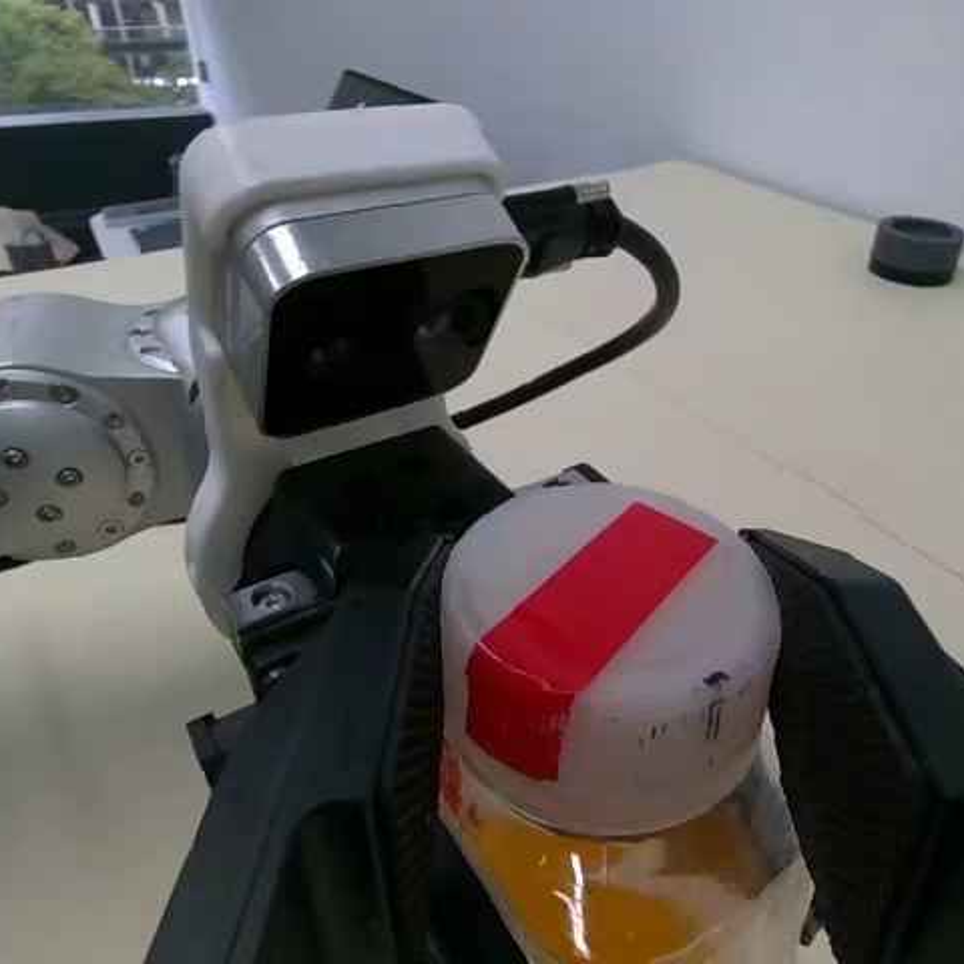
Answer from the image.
Q: I'm about to grab the white cap @ <613, 617>. How wide is it? Tell me briefly.
A: The real width of the white cap @ <613, 617> is roughly 3.4 centimetres.
Q: Find the distance between the white cap @ <613, 617> and the camera. Tell me briefly.
A: The range from the camera to the white cap @ <613, 617> is 8.4 centimetres.
